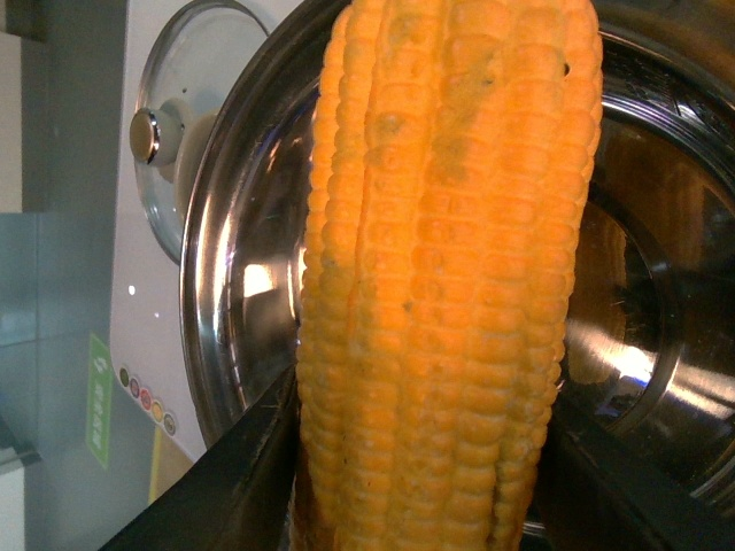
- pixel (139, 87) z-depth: 453 mm.
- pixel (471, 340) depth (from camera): 68 mm.
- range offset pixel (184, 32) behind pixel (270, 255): 198 mm.
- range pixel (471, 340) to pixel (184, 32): 450 mm.
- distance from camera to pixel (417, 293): 68 mm.
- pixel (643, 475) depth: 67 mm.
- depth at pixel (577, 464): 70 mm.
